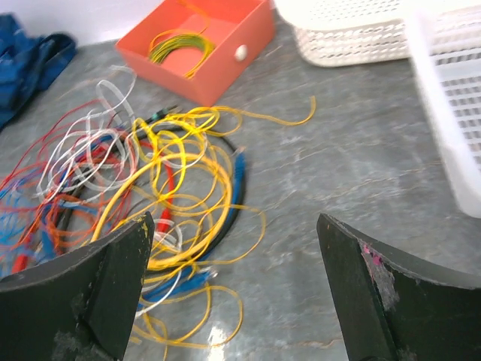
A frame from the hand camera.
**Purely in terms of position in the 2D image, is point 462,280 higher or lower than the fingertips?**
Lower.

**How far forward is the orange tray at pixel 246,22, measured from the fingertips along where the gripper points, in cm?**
About 36.9 centimetres.

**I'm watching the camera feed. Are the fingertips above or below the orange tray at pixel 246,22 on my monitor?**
Below.

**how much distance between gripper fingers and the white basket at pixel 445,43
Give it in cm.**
About 36.4 centimetres.

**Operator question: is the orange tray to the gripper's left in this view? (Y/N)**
N.

